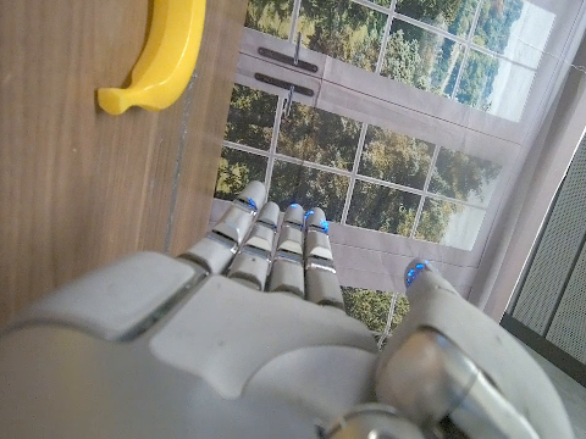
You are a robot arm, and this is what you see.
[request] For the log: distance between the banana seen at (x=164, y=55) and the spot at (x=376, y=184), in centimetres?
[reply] 52.0
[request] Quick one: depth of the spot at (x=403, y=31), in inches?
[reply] 22.8
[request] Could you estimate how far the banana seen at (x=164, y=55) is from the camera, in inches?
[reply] 9.0
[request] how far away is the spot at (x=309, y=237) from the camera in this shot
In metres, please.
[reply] 0.143
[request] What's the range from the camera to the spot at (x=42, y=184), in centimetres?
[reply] 16.8
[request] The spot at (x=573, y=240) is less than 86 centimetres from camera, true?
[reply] Nope.
